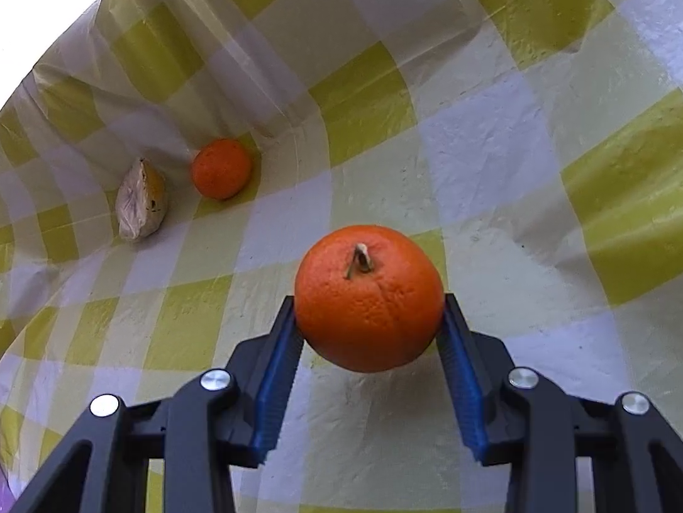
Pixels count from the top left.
How wide should I open the fingers to get around the orange @ (367, 286) in cm? No need to be exact. Digits only.
Answer: 4
Depth reading at the orange @ (367, 286) in cm? No need to be exact. Digits only.
Answer: 10
how far between the orange @ (367, 286) and the yellow-checked cloth @ (580, 53)
Answer in cm. No need to be exact. Digits only.
Answer: 13
